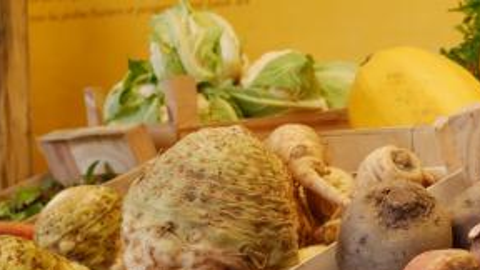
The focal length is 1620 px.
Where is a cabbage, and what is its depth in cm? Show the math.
Position in the image: (279, 85)
Edge pixels: (230, 94), (314, 79)
Size in pixels = √((314 − 230)² + (94 − 79)²) = 85 px
Real size ≈ 12.4 cm
Distance from the camera = focal length × real size ÷ size in pixels = 1620 × 12.4 ÷ 85 = 236.3 cm
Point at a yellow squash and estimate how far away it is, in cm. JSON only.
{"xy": [410, 89], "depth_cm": 209.2}
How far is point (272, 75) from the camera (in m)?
2.367
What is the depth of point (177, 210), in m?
1.444
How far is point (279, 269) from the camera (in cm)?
149.2
